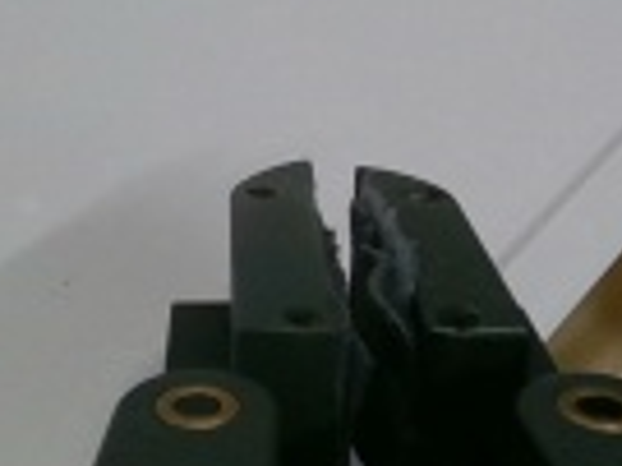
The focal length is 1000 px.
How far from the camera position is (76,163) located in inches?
4.51

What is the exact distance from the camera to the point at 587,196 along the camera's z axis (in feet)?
0.425

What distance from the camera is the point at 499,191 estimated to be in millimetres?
128

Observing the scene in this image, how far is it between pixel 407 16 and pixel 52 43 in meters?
0.049

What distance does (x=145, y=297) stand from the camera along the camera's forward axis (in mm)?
99

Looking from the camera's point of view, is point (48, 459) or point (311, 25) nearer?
point (48, 459)

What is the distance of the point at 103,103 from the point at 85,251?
0.022 m

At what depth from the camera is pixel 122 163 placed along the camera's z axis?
0.379 feet

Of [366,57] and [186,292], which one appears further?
[366,57]

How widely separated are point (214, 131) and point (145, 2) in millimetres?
22

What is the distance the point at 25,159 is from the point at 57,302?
1.9 cm

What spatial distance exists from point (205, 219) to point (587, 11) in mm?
73

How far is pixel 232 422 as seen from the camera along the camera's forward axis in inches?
2.74

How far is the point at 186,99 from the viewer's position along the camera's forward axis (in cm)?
12.3

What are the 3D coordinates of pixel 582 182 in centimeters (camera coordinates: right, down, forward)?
(3.4, -0.6, 13.1)

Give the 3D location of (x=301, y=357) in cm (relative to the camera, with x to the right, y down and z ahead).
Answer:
(-0.1, 0.9, 7.7)

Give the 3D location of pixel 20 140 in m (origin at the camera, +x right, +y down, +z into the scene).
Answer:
(-0.034, -0.011, 0.114)

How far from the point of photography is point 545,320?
11.5 centimetres

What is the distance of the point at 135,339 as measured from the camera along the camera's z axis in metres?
0.098
